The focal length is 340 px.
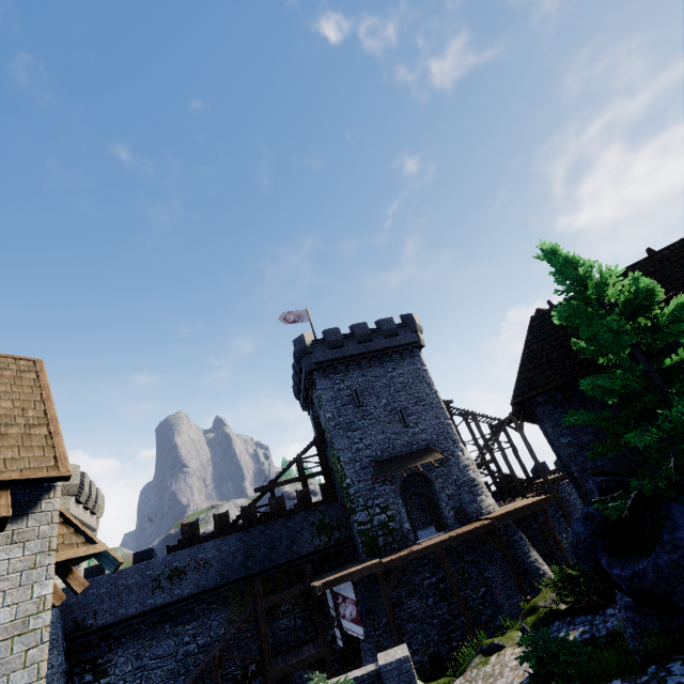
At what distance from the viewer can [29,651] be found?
14.7 ft

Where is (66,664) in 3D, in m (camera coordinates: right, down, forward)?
(-15.16, 17.75, 18.84)

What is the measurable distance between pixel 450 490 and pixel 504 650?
1150cm

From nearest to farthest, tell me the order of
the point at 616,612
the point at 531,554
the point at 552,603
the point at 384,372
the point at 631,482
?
the point at 631,482 < the point at 616,612 < the point at 552,603 < the point at 531,554 < the point at 384,372

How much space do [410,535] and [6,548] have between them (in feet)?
74.9

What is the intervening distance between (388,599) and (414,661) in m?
3.78

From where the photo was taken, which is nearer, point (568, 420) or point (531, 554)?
point (568, 420)

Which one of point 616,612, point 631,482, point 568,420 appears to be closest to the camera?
point 631,482

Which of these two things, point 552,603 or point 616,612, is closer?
point 616,612

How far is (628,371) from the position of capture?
8.43m

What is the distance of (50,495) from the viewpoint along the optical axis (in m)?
5.41

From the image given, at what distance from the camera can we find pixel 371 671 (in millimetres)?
10531

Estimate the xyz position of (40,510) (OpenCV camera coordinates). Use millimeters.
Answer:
(-4618, 2574, 5230)

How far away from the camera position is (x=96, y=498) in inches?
1060

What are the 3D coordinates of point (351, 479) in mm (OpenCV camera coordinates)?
(650, 9832, 24484)

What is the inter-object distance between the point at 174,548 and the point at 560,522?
29.0 metres

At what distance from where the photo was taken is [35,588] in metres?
4.80

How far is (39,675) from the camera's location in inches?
175

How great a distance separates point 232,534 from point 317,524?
5.85 meters

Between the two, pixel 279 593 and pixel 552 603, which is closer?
pixel 552 603

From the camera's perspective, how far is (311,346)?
94.3 ft

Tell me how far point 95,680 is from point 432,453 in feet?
78.0

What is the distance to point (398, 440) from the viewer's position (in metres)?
26.3
